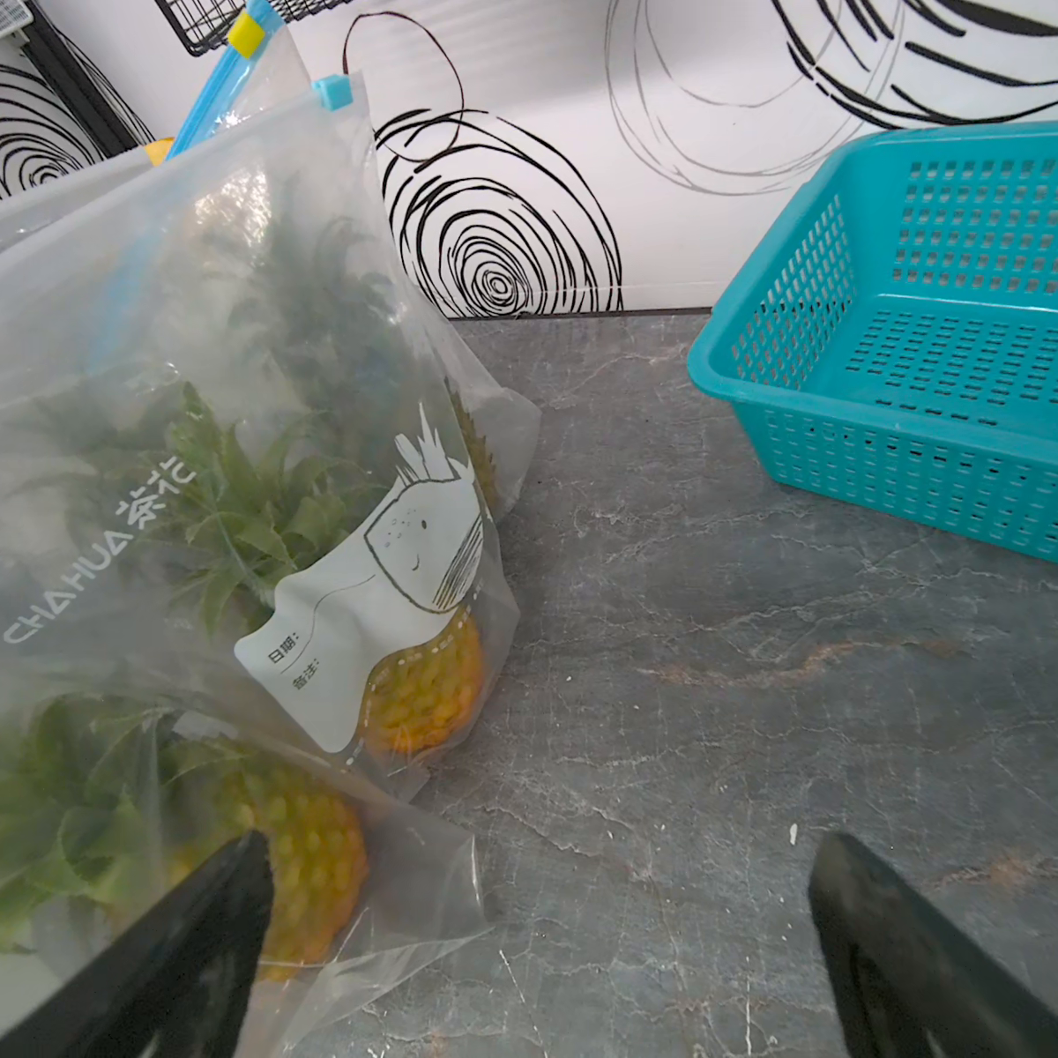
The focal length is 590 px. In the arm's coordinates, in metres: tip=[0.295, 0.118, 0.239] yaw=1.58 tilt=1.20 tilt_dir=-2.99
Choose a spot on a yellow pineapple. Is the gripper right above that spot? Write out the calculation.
Yellow pineapple: at (299, 853)
Going straight down, the gripper lands at: (719, 1002)
Gap right in the image ≈ -0.171 m
Gap up in the image ≈ 0.048 m
Image right, in the arm's axes = (cos(yaw), sin(yaw)) = (cos(1.58), sin(1.58)) = (-0.009, 1.000)
Image up, in the arm's axes = (-sin(yaw), cos(yaw)) = (-1.000, -0.009)
Move = gap right * image right + gap up * image up = -0.171 * (-0.009, 1.000) + 0.048 * (-1.000, -0.009) = (-0.046, -0.171) m
Target = tip + move = (0.295, 0.118) + (-0.046, -0.171) = (0.249, -0.053) m
Length of the move = sqrt((-0.046)^2 + (-0.171)^2) = 0.177 m
Lined up (within 0.02 m)? 0.177 >= 0.02, so no
